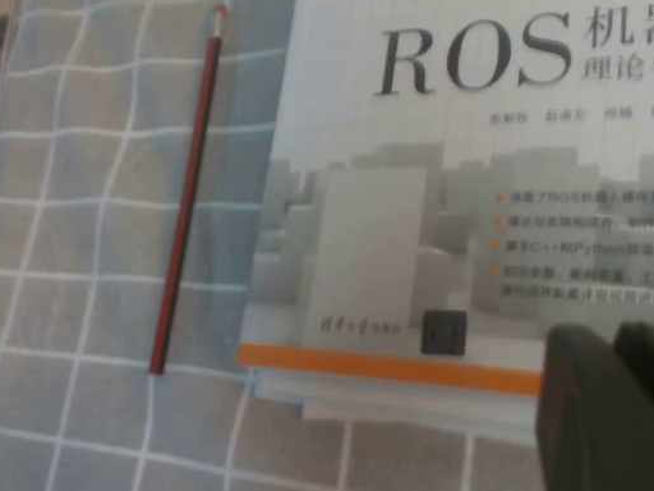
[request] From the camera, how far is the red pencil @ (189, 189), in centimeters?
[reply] 36.5 centimeters
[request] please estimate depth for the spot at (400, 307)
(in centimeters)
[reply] 26.8 centimeters
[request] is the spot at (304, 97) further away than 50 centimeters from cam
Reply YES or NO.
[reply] NO
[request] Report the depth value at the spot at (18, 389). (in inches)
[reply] 14.8 inches
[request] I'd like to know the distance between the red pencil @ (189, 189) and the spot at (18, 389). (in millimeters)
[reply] 129 millimeters
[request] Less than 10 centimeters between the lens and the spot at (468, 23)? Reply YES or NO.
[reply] NO
